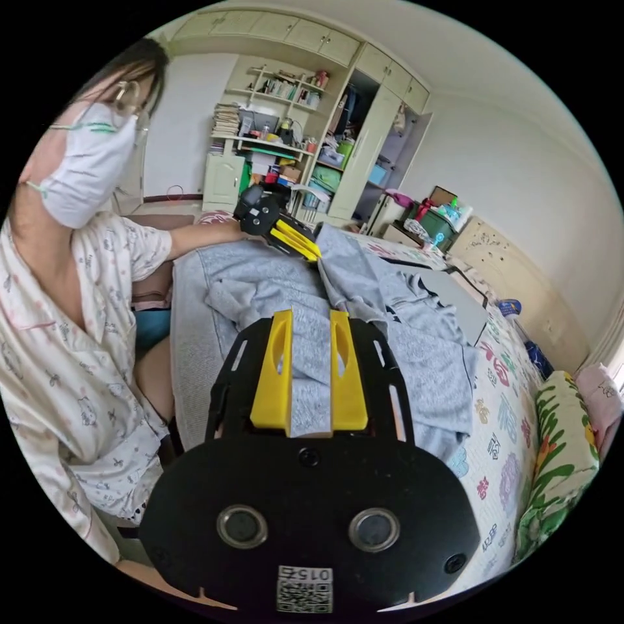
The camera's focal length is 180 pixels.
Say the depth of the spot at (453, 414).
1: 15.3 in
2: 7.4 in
1: 15.3 in
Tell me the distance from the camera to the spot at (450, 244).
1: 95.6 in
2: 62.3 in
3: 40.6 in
1: 95.6 in
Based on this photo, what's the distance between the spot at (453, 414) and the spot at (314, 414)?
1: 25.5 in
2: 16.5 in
2: 16.5 in
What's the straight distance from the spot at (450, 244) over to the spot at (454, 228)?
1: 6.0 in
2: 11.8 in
2: 11.8 in
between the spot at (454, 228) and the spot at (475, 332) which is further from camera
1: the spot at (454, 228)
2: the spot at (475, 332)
1: the spot at (454, 228)
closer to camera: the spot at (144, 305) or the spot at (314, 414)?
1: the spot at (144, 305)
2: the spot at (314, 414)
2: the spot at (314, 414)
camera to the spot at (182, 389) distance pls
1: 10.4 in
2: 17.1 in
1: 10.4 in
